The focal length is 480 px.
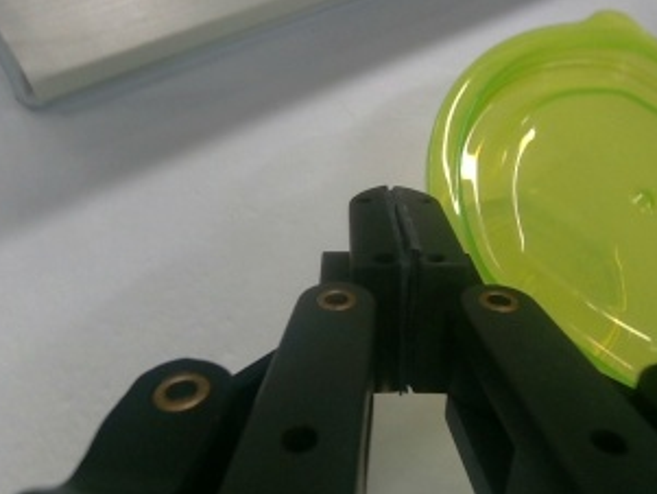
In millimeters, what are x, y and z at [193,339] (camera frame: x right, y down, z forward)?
(-39, 27, 141)

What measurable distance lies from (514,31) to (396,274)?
0.194 m

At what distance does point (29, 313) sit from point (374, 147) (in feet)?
0.410

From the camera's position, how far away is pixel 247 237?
0.158 m

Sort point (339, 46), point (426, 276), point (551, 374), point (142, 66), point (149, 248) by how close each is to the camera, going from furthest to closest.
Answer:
point (339, 46) > point (142, 66) > point (149, 248) > point (426, 276) > point (551, 374)

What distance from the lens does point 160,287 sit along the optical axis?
0.147 metres

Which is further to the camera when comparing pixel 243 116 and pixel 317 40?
pixel 317 40

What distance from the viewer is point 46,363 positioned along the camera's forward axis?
13.4 centimetres

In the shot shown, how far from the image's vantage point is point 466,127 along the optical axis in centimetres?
17.4

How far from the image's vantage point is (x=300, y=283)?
153 millimetres

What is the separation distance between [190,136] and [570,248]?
14.3 cm

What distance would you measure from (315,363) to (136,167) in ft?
0.414

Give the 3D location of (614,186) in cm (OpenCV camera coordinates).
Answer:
(11.2, -2.3, 17.7)

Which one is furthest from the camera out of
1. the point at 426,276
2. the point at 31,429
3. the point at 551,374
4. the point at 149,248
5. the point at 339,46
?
the point at 339,46

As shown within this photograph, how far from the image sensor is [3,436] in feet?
0.410

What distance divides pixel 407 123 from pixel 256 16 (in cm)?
7.5

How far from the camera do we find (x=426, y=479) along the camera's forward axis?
13.0 centimetres

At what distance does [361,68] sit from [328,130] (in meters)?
0.038

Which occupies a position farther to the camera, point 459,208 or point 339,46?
point 339,46

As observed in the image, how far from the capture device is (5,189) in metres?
0.157

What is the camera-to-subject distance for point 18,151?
0.163m

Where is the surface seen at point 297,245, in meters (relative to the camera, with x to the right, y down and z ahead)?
(-0.010, 0.000, 0.159)

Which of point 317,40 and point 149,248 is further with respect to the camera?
point 317,40
